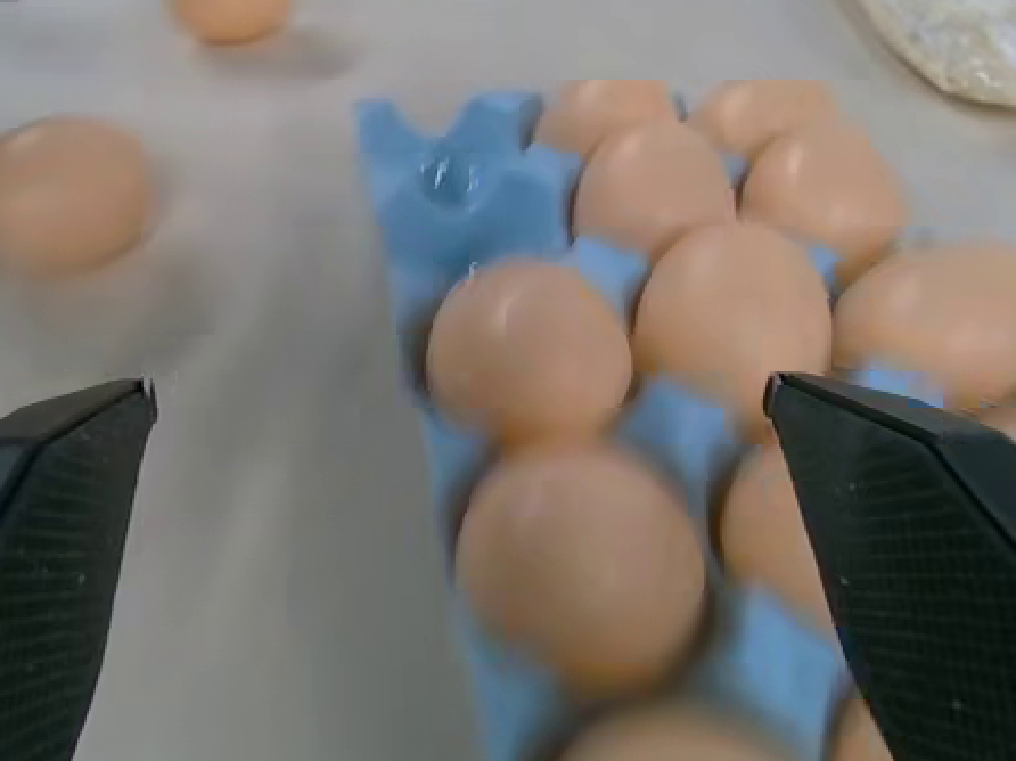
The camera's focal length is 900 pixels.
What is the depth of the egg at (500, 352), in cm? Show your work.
Physical size ≈ 4.1 cm
Endpoints: (427, 352), (629, 352)
Size in the image = 629 − 427 = 202 px
Distance from the camera = focal length × physical size / size in the image = 900 × 4.1 / 202 = 18.3 cm
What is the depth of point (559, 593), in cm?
13.6
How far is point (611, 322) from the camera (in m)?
0.184
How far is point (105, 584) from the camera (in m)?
0.087
